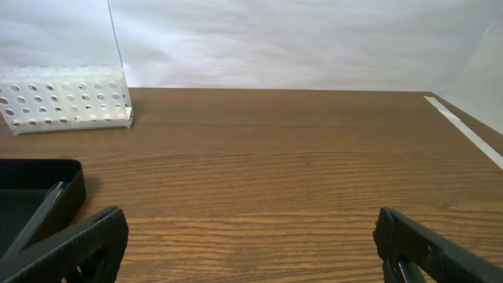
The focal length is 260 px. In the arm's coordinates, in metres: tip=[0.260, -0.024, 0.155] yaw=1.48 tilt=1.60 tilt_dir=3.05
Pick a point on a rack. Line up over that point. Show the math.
Rack: at (67, 106)
Where the gripper would land: below the picture
Error right in the picture ≈ -0.303 m
Error up in the picture ≈ 0.284 m
Picture right, in the arm's axes = (cos(yaw), sin(yaw)) = (cos(1.48), sin(1.48)) = (0.091, 0.996)
Picture up, in the arm's axes = (-sin(yaw), cos(yaw)) = (-0.996, 0.091)
Move = error right * picture right + error up * picture up = -0.303 * (0.091, 0.996) + 0.284 * (-0.996, 0.091) = (-0.310, -0.276) m
Target = tip + move = (0.260, -0.024) + (-0.310, -0.276) = (-0.050, -0.300) m
Distance to move = sqrt((-0.310)^2 + (-0.276)^2) = 0.415 m
Lined up before moving (within 0.02 m)? 0.415 >= 0.02, so no
